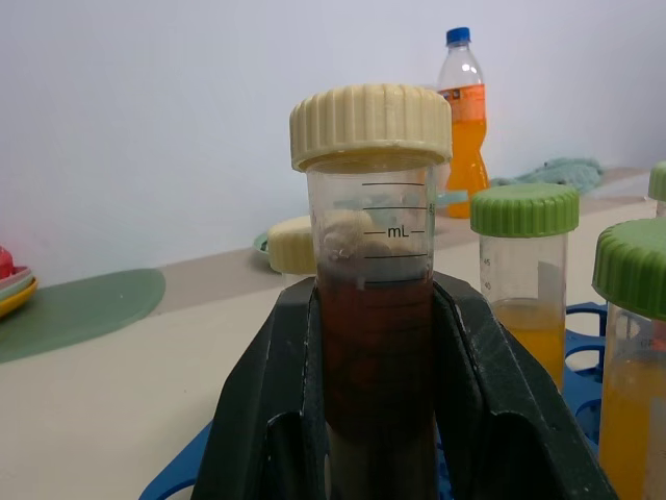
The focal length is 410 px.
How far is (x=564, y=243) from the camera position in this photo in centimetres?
13.3

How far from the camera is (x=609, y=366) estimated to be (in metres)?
0.097

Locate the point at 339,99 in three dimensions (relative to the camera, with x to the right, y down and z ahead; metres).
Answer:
(0.001, -0.025, 0.069)

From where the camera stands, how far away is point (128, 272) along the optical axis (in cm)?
54.7

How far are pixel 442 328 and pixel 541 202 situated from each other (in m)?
0.073

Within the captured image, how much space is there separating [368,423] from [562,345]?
10.2 centimetres

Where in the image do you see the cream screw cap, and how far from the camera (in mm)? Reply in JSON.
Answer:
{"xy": [372, 127], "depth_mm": 69}

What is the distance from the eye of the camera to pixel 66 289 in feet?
1.676

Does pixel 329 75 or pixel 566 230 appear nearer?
pixel 566 230

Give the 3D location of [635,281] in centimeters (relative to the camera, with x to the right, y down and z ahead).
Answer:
(5.9, 0.6, 7.9)

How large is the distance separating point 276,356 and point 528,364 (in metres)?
0.040

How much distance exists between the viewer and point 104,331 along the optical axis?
14.88 inches

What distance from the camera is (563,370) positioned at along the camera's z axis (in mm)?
151

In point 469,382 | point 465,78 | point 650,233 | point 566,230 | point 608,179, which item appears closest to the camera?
point 469,382

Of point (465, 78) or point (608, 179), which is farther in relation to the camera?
point (608, 179)

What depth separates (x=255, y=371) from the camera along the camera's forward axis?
0.065 meters

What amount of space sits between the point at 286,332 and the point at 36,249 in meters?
0.569

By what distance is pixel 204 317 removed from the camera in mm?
383
